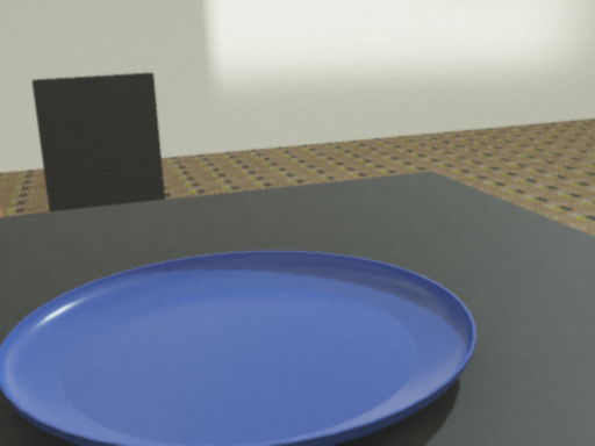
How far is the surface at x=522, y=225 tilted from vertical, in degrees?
90
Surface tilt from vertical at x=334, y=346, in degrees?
90
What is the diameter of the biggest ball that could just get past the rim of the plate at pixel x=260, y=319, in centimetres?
24
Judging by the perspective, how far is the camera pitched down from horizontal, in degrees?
16
